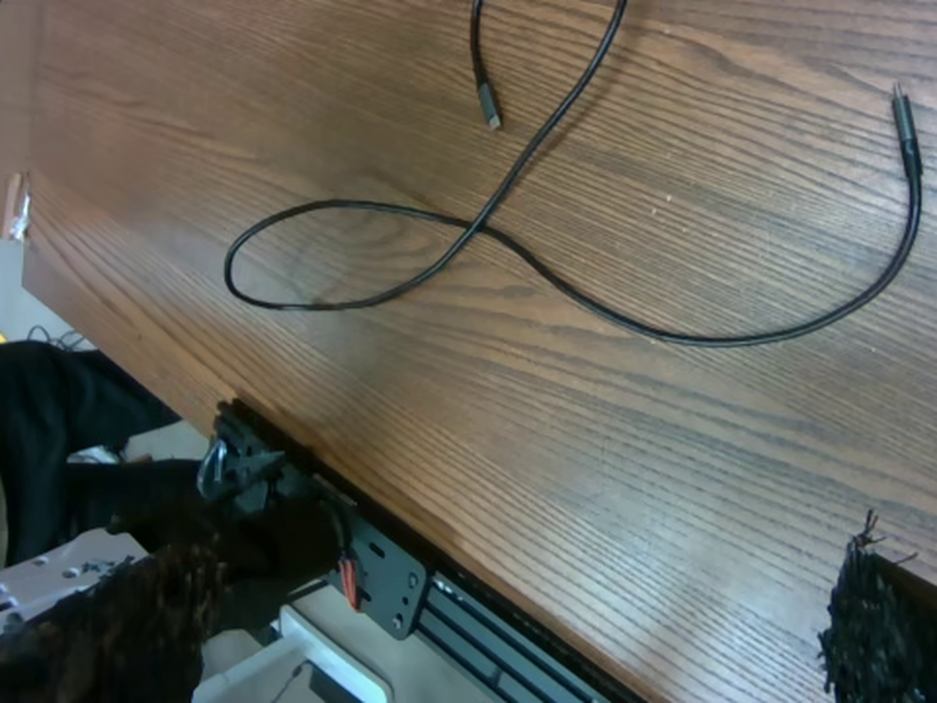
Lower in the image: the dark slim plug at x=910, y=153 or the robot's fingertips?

The robot's fingertips are lower in the image.

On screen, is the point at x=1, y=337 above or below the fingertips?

In the picture, the point at x=1, y=337 is above the fingertips.

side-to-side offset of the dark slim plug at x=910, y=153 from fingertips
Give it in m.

Looks like 0.170 metres right.

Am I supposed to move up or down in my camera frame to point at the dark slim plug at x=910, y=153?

That's a move up.

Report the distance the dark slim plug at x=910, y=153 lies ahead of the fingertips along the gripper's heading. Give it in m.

0.222 metres.

